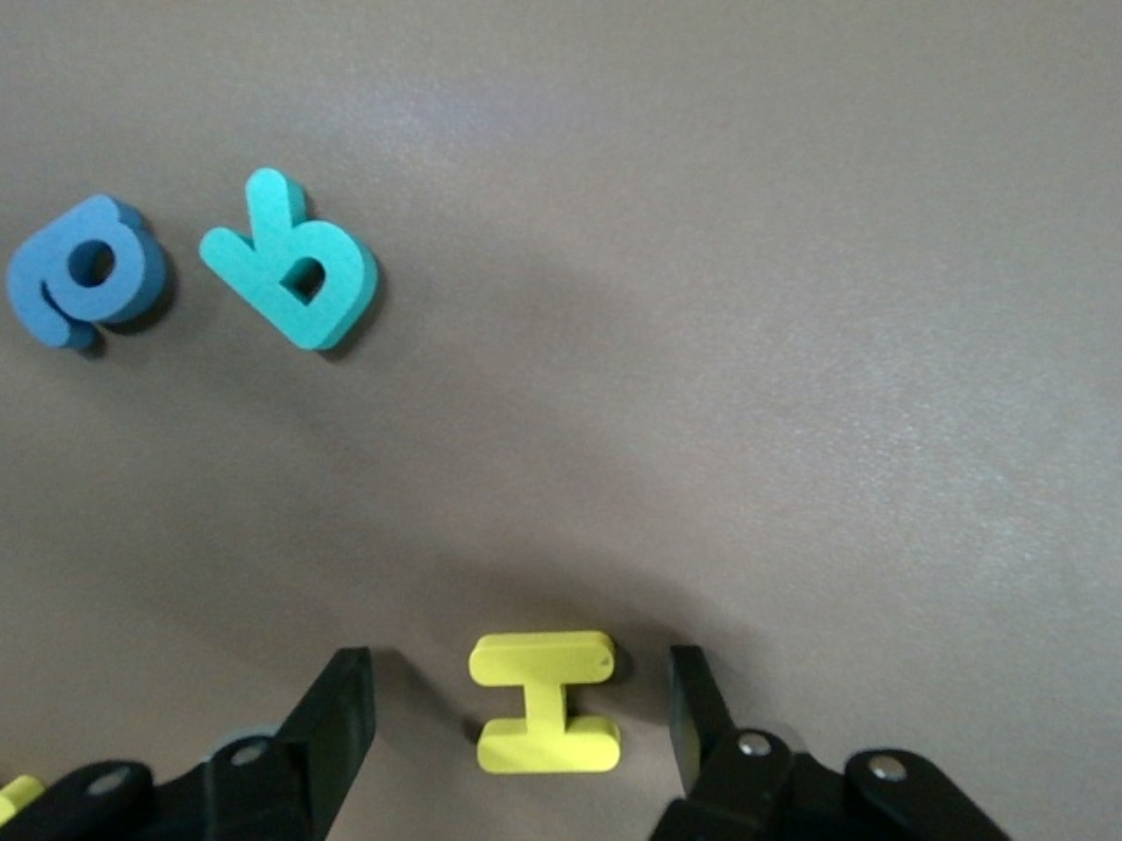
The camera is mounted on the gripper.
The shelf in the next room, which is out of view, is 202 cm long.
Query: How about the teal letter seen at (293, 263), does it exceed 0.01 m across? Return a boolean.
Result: True
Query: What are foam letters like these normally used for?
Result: Learning the alphabet and spelling
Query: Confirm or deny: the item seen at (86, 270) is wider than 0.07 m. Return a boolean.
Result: False
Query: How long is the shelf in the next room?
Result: The shelf in the next room is 202 cm long.
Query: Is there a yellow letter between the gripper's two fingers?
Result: Yes, a yellow letter sits between the two fingers.
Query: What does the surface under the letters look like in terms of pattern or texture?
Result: Plain, with a slight sheen
